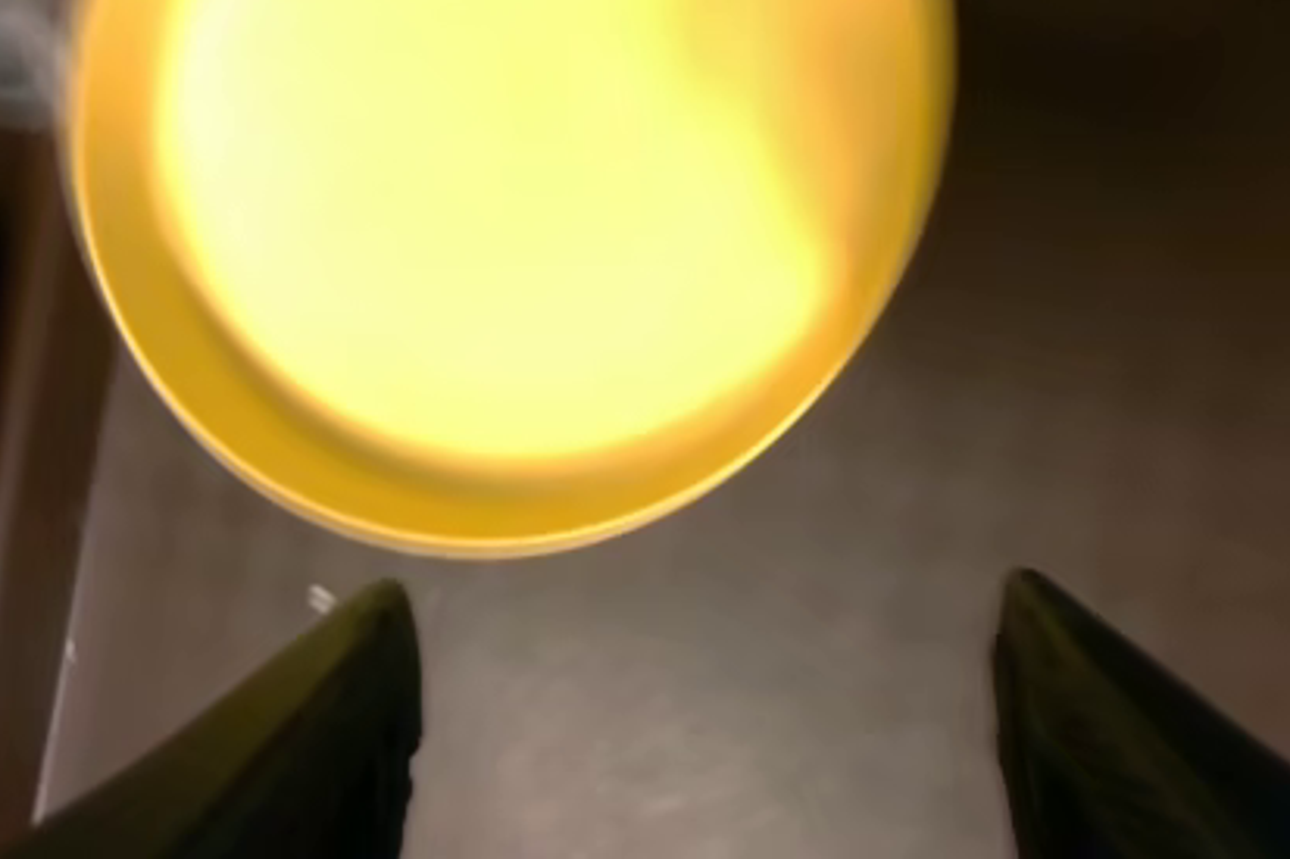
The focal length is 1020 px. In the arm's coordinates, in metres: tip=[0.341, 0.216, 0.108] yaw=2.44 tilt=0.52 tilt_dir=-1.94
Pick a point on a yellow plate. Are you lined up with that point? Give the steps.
Yellow plate: pixel (513, 32)
Going straight down, the gripper lands at: (791, 496)
Error right in the picture ≈ -0.061 m
Error up in the picture ≈ 0.098 m
Picture right, in the arm's axes = (cos(yaw), sin(yaw)) = (cos(2.44), sin(2.44)) = (-0.764, 0.645)
Picture up, in the arm's axes = (-sin(yaw), cos(yaw)) = (-0.645, -0.764)
Move = error right × picture right + error up × picture up = -0.061 × (-0.764, 0.645) + 0.098 × (-0.645, -0.764) = (-0.017, -0.114) m
New position = tip + move = (0.341, 0.216) + (-0.017, -0.114) = (0.324, 0.102) m
Length of the move = √((-0.017)² + (-0.114)²) = 0.115 m
Lined up (within 0.02 m)? 0.115 ≥ 0.02, so no
